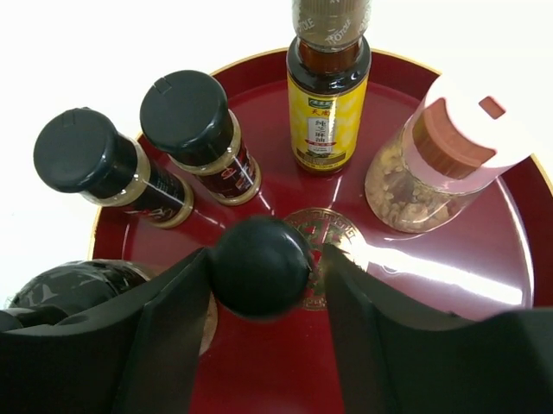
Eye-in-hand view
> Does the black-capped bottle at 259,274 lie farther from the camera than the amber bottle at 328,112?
no
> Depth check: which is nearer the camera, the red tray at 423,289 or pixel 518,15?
the red tray at 423,289
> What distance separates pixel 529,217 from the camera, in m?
0.218 m
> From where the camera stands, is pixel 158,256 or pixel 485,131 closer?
pixel 485,131
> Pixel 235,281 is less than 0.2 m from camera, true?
yes
